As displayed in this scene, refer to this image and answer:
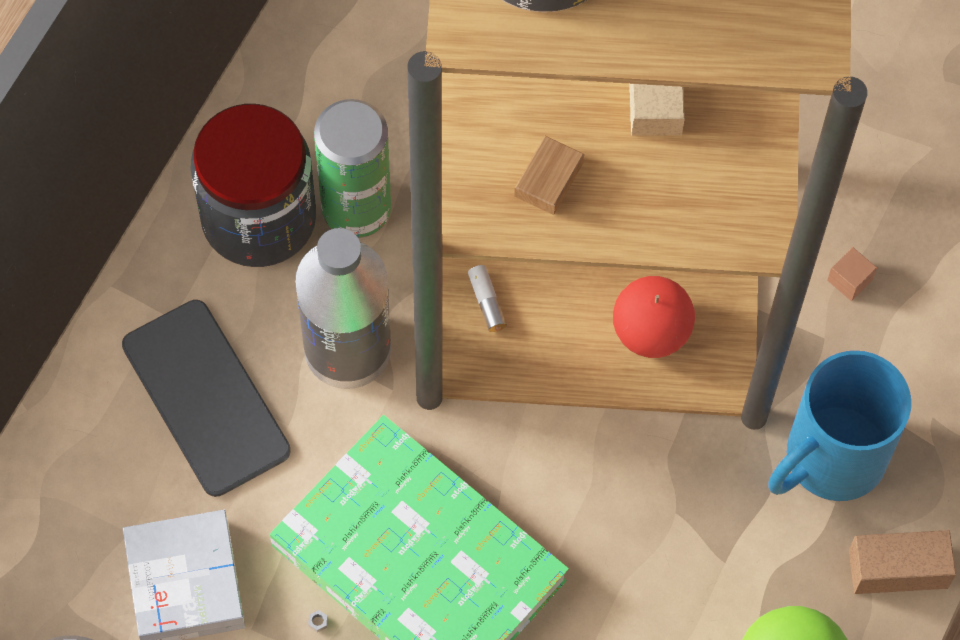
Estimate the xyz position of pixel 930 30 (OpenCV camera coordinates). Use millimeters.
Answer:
(354, -228, 2146)

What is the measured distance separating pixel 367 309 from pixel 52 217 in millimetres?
339

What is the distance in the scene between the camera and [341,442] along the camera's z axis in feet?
6.586

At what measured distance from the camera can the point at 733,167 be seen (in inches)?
71.09

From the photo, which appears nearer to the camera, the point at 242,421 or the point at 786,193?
the point at 786,193

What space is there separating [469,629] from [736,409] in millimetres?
265

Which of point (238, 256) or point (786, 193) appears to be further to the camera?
point (238, 256)

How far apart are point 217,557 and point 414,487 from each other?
14.9 cm

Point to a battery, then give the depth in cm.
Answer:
(487, 298), 203.1 cm

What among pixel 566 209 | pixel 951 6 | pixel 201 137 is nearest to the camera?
pixel 566 209

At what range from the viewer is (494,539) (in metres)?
1.949

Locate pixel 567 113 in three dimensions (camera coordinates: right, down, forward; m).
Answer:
(0.058, -0.138, 1.820)

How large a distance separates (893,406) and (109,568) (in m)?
0.576

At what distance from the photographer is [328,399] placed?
202.0cm

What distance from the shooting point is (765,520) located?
1.988 metres

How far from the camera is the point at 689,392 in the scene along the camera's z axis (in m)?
2.019

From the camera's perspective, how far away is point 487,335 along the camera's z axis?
203.5cm

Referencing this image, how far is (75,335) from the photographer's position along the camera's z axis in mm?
2038

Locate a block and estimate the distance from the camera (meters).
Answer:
[852,273], 2.038 meters
